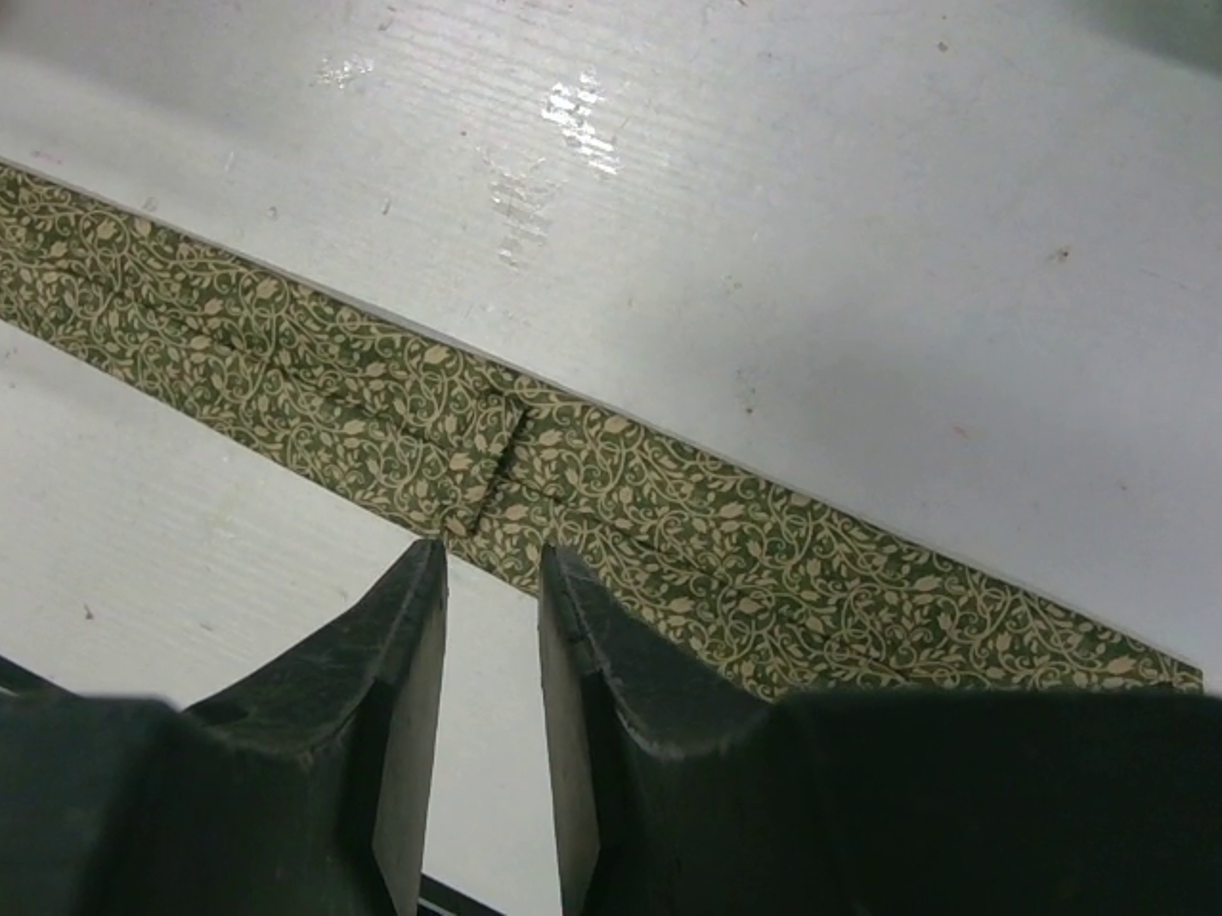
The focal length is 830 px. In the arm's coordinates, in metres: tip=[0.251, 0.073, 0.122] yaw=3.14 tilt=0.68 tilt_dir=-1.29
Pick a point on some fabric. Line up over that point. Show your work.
Fabric: pixel (498, 465)
Going straight down, the gripper lands at: (574, 434)
Offset right in the picture ≈ -0.024 m
Offset up in the picture ≈ -0.012 m
Picture right, in the arm's axes = (cos(yaw), sin(yaw)) = (cos(3.14), sin(3.14)) = (-1.000, 0.002)
Picture up, in the arm's axes = (-sin(yaw), cos(yaw)) = (-0.002, -1.000)
Move = offset right × picture right + offset up × picture up = -0.024 × (-1.000, 0.002) + (-0.012) × (-0.002, -1.000) = (0.024, 0.012) m
Goal = tip + move = (0.251, 0.073) + (0.024, 0.012) = (0.275, 0.085) m
Length of the move = √(0.024² + 0.012²) = 0.027 m
Lined up to begin with (within 0.02 m)? 0.027 ≥ 0.02, so no
